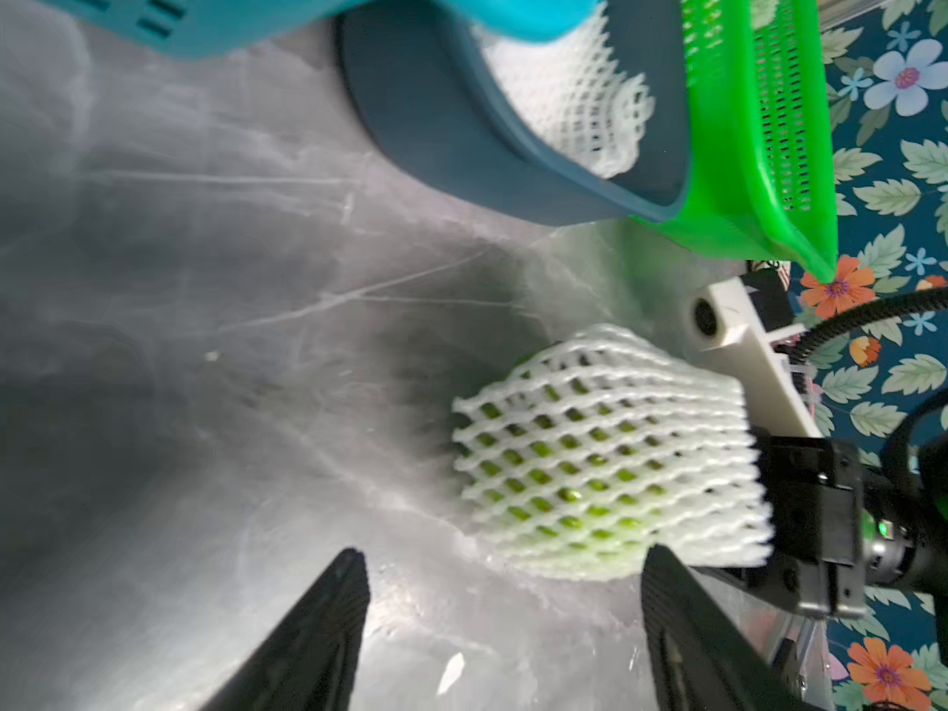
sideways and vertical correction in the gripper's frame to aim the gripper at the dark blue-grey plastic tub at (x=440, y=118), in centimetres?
You'd move 2.2 centimetres to the left and 7.8 centimetres up.
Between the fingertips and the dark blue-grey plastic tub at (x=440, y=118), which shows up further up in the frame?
The dark blue-grey plastic tub at (x=440, y=118) is further up in the frame.
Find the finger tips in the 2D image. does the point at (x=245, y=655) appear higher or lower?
In the 2D image, the point at (x=245, y=655) appears lower than the finger tips.
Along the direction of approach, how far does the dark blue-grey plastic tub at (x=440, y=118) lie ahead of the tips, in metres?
0.079 metres more.
